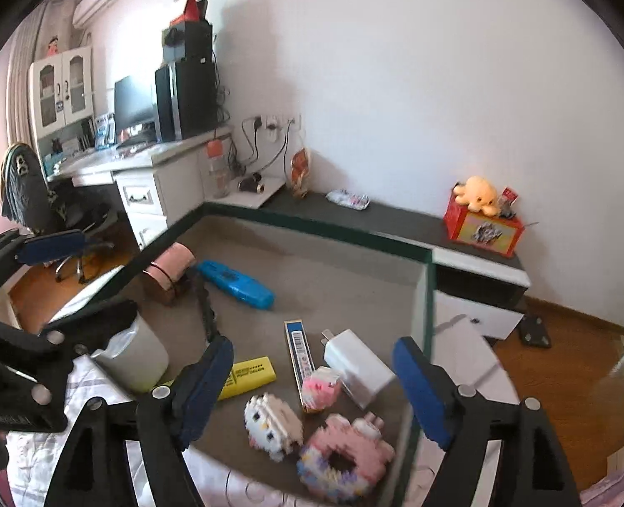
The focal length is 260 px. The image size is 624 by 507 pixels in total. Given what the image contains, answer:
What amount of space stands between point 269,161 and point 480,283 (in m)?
1.105

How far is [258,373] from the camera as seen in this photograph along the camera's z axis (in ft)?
0.573

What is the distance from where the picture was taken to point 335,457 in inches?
4.74

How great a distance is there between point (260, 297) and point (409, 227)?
909mm

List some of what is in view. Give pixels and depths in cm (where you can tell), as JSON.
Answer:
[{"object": "blue flat box", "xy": [298, 355], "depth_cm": 18.0}, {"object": "pink brick ring", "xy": [345, 460]}, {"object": "green-rimmed tray", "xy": [316, 228], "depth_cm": 27.6}, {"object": "white charger", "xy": [356, 370], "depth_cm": 15.3}]

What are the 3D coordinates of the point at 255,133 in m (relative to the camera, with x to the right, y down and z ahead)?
(-0.275, -0.595, 1.150)

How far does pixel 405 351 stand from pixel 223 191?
1134mm

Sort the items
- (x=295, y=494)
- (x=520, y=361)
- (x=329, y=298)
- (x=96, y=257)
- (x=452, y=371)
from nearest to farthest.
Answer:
1. (x=295, y=494)
2. (x=452, y=371)
3. (x=329, y=298)
4. (x=520, y=361)
5. (x=96, y=257)

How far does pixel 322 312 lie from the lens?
24.1 centimetres

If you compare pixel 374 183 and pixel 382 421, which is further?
pixel 374 183

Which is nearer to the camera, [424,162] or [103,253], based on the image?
[424,162]

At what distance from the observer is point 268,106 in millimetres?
1066

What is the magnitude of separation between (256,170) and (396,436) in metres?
1.305

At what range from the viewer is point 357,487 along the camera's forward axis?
0.099 m

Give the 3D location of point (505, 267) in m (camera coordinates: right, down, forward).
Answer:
(0.779, 0.038, 0.824)

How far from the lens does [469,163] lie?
93.5 cm

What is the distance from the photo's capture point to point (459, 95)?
0.786 metres

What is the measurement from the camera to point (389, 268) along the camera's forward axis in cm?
26.8
